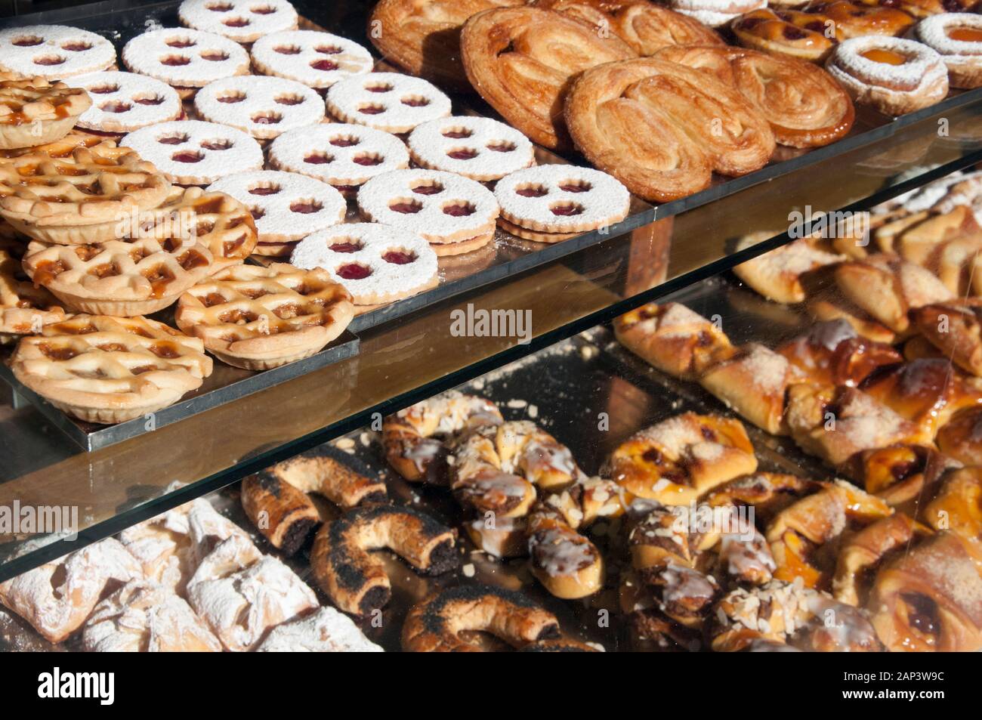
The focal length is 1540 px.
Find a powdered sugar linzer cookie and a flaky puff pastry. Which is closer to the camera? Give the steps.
Powdered sugar linzer cookie: at (370, 261), depth ≈ 85.3 cm
Flaky puff pastry: at (664, 127), depth ≈ 97.4 cm
Comparison: 85.3 < 97.4
Closer: powdered sugar linzer cookie
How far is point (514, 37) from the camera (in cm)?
102.8
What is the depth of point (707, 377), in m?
1.115
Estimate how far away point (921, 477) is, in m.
1.085
